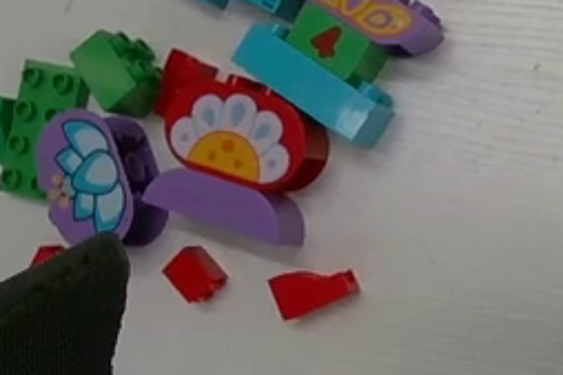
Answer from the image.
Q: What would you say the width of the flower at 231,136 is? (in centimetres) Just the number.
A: 3.3
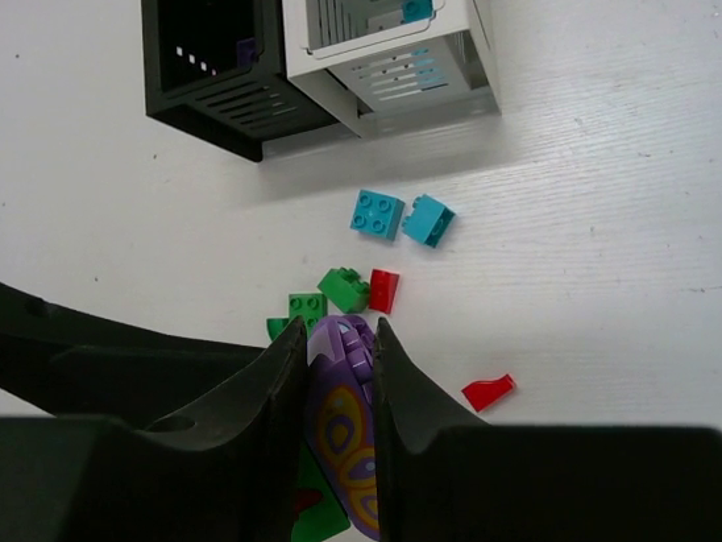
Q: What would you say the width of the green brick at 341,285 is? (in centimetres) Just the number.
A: 2.7
